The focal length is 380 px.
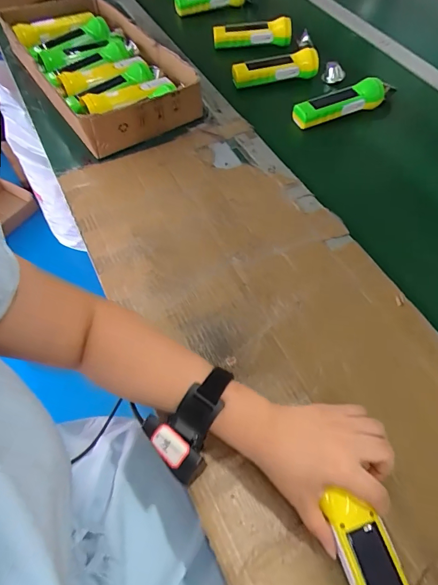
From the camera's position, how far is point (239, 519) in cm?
35.9

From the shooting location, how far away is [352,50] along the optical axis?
0.862 m

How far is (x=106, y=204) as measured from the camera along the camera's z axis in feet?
1.840

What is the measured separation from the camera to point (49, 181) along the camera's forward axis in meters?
1.173

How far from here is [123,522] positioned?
1.405 ft

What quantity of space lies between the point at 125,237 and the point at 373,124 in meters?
0.510

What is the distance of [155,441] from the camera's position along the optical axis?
36.6 cm

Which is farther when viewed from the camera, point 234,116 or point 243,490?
point 234,116

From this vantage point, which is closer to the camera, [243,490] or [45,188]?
[243,490]

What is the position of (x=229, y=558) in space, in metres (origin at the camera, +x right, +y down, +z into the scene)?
(0.009, 0.236, 0.344)

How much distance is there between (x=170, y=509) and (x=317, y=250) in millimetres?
370

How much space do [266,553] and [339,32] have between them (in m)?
1.045

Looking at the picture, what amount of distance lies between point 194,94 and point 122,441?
0.529 meters

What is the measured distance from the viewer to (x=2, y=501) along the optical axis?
0.213 m

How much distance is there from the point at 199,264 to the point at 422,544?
374mm

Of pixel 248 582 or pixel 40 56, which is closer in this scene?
pixel 248 582

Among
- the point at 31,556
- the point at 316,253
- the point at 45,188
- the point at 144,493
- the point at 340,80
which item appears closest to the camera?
the point at 31,556

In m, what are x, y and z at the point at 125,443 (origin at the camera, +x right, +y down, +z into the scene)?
(-0.120, 0.194, 0.493)

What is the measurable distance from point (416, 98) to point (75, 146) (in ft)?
2.123

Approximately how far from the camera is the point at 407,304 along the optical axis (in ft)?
1.555

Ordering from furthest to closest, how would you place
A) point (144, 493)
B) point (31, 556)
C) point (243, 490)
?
point (144, 493)
point (243, 490)
point (31, 556)

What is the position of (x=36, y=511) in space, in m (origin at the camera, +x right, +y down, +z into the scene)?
(-0.108, 0.129, 0.228)

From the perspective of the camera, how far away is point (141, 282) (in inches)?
19.29
